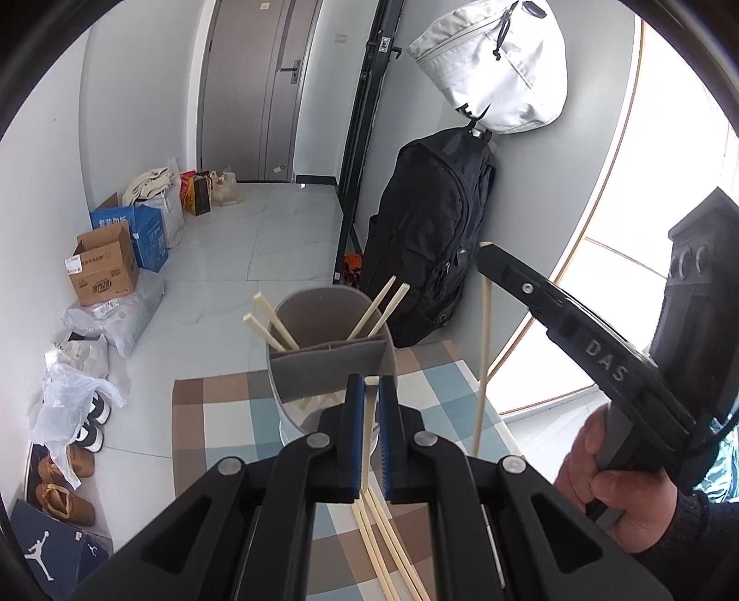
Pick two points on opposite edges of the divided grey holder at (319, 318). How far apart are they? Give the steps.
Physical span ≈ 10.5 cm
Opposite edges: (267, 372), (393, 347)
Span in the image = √((393 - 267)² + (372 - 347)²) = 128 px
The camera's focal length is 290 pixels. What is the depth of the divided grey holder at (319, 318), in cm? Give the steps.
Depth = focal length × physical span / span in the image = 290 × 10.5 / 128 = 23.8 cm
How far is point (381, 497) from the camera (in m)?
0.256
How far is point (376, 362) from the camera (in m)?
0.254
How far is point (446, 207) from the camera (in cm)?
40.5
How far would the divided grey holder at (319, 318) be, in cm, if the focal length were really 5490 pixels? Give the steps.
Depth = focal length × physical span / span in the image = 5490 × 10.5 / 128 = 450.4 cm
